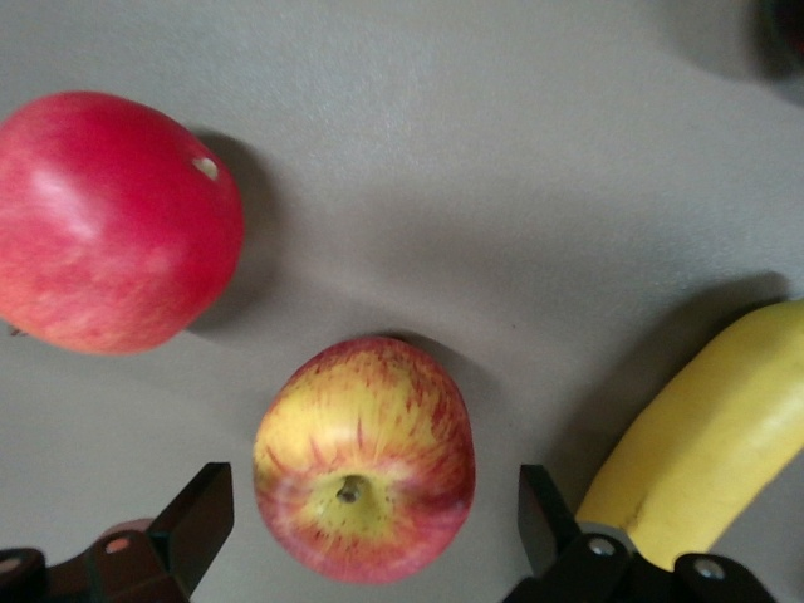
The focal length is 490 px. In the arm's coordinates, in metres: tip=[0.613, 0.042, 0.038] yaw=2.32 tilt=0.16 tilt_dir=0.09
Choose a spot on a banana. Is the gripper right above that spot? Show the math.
Banana: at (721, 430)
Going straight down, the gripper lands at: (375, 490)
Gap right in the picture: about 0.111 m
Gap up in the picture: about 0.022 m
Picture right, in the arm's axes = (cos(yaw), sin(yaw)) = (cos(2.32), sin(2.32)) = (-0.681, 0.732)
Picture up, in the arm's axes = (-sin(yaw), cos(yaw)) = (-0.732, -0.681)
Move = gap right * picture right + gap up * picture up = 0.111 * (-0.681, 0.732) + 0.022 * (-0.732, -0.681) = (-0.092, 0.066) m
Target = tip + move = (0.613, 0.042) + (-0.092, 0.066) = (0.521, 0.108) m
Distance to move = sqrt((-0.092)^2 + 0.066^2) = 0.113 m
Lined up (within 0.02 m)? 0.113 >= 0.02, so no
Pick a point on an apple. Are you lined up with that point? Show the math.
Apple: at (364, 451)
Going straight down, the gripper lands at: (375, 490)
Gap right in the picture: about 0.002 m
Gap up in the picture: about 0.027 m
Picture right, in the arm's axes = (cos(yaw), sin(yaw)) = (cos(2.32), sin(2.32)) = (-0.681, 0.732)
Picture up, in the arm's axes = (-sin(yaw), cos(yaw)) = (-0.732, -0.681)
Move = gap right * picture right + gap up * picture up = 0.002 * (-0.681, 0.732) + 0.027 * (-0.732, -0.681) = (-0.021, -0.017) m
Target = tip + move = (0.613, 0.042) + (-0.021, -0.017) = (0.592, 0.025) m
Distance to move = sqrt((-0.021)^2 + (-0.017)^2) = 0.027 m
Lined up (within 0.02 m)? 0.027 >= 0.02, so no
